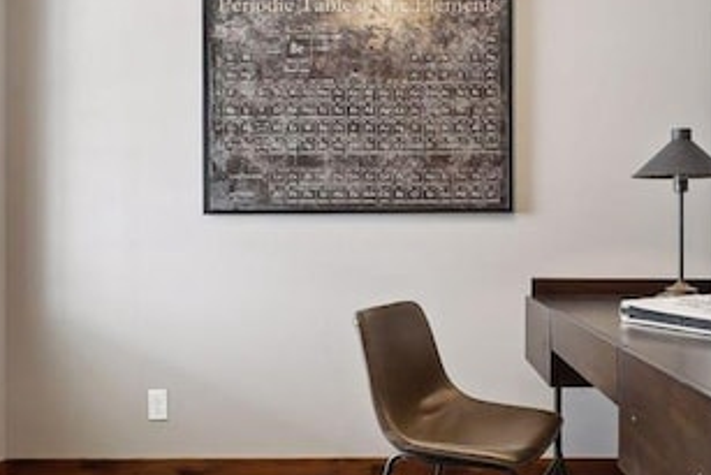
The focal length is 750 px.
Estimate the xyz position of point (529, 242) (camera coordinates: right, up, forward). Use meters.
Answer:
(0.65, -0.02, 2.74)

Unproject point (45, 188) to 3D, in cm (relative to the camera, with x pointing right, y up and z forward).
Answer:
(-114, 18, 291)

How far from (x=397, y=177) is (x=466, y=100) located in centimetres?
38

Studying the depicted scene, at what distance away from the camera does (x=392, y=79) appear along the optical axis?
276cm

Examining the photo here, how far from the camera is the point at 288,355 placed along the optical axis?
2.84 m

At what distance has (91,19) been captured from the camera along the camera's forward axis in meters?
2.88

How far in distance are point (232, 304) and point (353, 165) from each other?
2.24 feet

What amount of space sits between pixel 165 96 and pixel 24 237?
74cm

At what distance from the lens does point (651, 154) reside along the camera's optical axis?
2701mm

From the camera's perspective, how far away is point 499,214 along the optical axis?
2.75 metres

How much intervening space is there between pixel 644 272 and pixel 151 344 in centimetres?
185

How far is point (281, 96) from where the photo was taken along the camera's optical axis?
2796 millimetres

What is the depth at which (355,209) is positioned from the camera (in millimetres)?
2781

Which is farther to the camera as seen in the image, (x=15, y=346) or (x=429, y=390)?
(x=15, y=346)

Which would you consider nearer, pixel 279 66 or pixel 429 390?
pixel 429 390

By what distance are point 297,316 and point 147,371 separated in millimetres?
594

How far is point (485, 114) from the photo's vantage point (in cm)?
273

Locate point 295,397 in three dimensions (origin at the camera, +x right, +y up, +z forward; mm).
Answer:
(-215, -594, 2837)

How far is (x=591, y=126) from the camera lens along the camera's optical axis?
8.93ft

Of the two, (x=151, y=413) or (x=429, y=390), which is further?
(x=151, y=413)

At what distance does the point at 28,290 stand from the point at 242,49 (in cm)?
120
